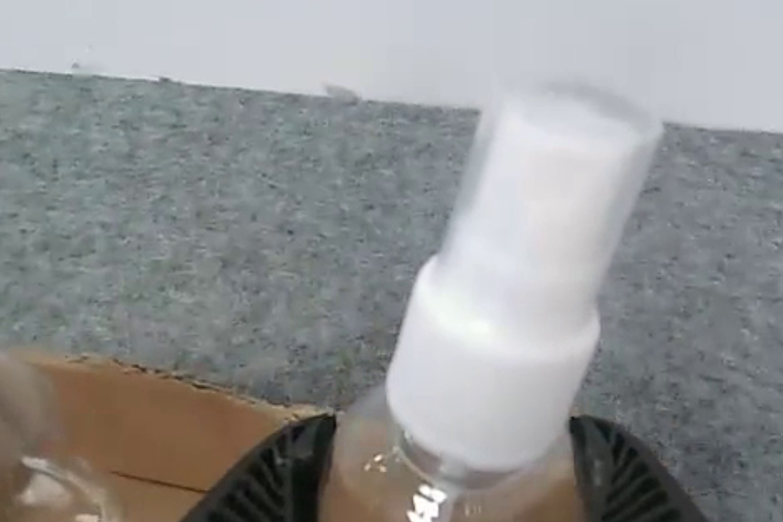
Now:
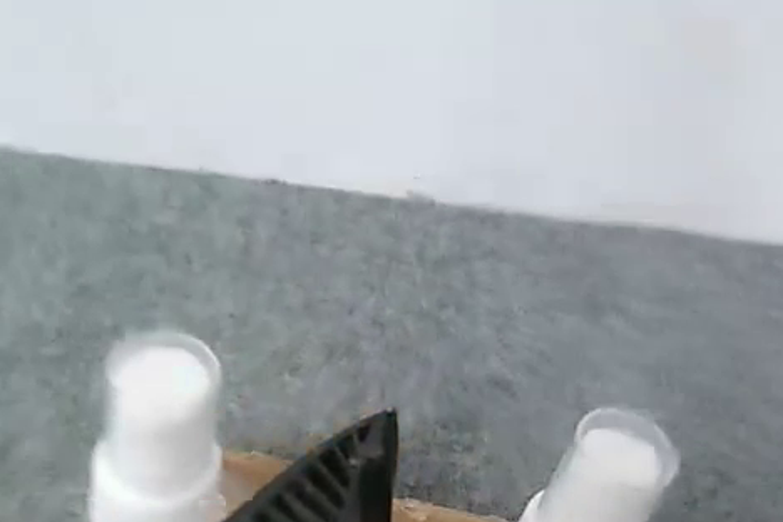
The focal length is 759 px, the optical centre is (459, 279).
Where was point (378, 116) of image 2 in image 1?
out of view
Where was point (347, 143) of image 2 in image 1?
[250, 29]
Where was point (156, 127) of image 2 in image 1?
[23, 22]
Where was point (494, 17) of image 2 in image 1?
out of view
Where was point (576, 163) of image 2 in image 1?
[524, 39]
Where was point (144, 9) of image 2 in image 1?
out of view
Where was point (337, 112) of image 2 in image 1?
out of view
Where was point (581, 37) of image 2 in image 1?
out of view
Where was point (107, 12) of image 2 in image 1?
out of view
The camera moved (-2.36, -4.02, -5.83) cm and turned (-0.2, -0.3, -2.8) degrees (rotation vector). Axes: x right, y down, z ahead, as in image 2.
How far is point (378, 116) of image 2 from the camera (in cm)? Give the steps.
In image 1: out of view, so can't triangulate
Depth by eye ≈ 35.4 cm
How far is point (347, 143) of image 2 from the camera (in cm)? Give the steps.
In image 1: (250, 29)
Lens distortion: small
Corrected for the turn = (250, 29) rotated by (0.2, 0.3, 2.8) degrees = (267, 17)
Shift in y = 17 - 143 = -126 px
Pixels from centre = 17 - 279 = -262 px
Depth = (focal length * move down - pixels from centre * move ahead) / shift = (759 * (-4.02) - (-262) * (-5.83)) / (-126) = (-3051.18 - 1527.46) / (-126) = -4578.64 / (-126) = 36.3 cm
